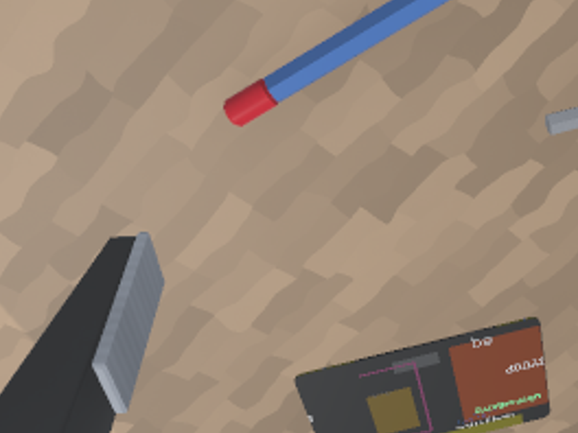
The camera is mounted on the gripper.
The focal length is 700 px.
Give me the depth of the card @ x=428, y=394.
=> roughly 0.256 m
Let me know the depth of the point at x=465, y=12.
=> roughly 0.170 m
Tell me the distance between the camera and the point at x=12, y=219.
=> roughly 0.207 m
